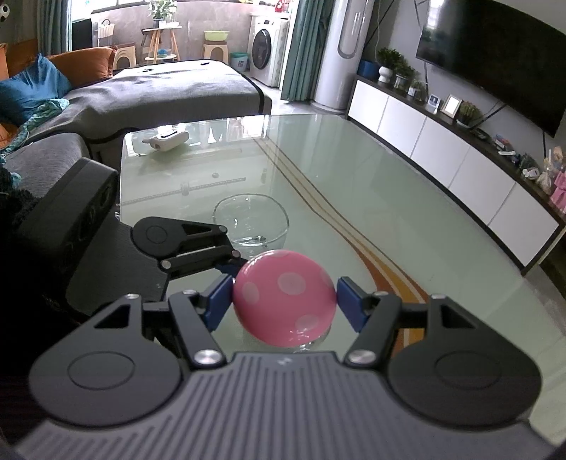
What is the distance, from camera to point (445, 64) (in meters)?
1.764

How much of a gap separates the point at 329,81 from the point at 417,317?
10.294 ft

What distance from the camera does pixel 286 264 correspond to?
0.437 feet

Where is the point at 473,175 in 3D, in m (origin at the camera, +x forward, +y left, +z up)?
(1.548, -1.402, 0.370)

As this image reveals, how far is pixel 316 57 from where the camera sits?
2.602m

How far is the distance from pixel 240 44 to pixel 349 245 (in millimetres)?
4150

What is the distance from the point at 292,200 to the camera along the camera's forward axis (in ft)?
1.579

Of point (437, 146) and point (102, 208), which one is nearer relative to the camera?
point (102, 208)

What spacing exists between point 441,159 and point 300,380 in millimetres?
2222

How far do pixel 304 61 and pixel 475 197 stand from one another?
2309 millimetres

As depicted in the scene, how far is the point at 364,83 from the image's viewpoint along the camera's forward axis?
2.368 m

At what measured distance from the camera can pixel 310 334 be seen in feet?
0.409

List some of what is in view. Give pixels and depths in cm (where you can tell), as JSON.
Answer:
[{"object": "clear glass bowl", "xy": [251, 221]}, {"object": "pink dotted cap", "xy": [285, 307], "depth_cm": 12.4}]

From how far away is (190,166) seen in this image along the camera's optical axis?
0.514m

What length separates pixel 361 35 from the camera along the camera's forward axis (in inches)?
91.03

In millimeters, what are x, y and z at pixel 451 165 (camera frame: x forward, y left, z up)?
(1706, -1308, 469)

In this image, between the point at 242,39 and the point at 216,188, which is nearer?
the point at 216,188

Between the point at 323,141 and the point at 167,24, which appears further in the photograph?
the point at 167,24
